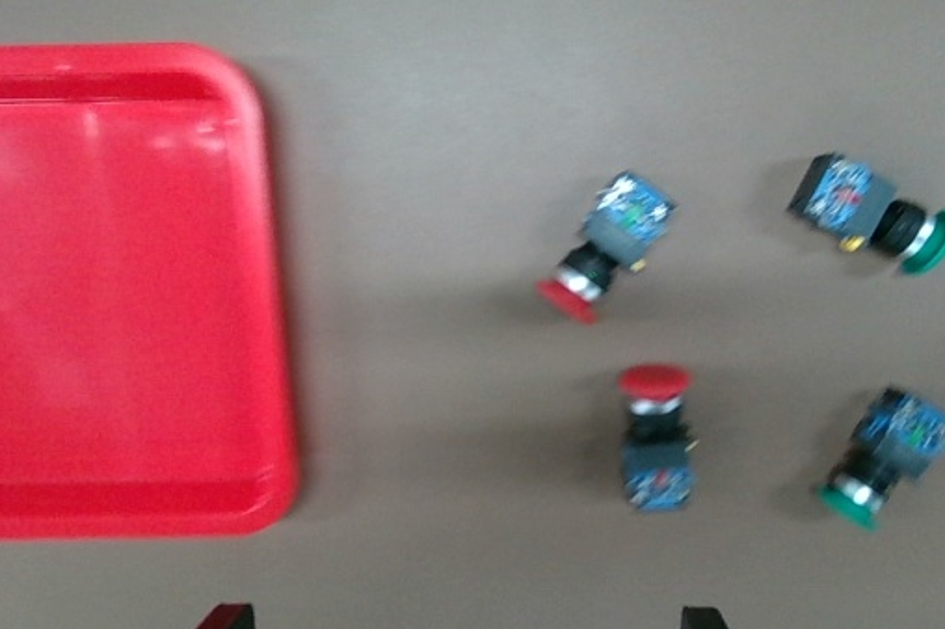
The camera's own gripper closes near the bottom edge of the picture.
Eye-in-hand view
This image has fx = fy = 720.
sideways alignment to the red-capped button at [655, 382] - right by 0.087 metres
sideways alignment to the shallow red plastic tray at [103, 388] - left by 0.231 metres
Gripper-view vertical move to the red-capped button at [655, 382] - up
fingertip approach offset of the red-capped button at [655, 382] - 0.237 metres
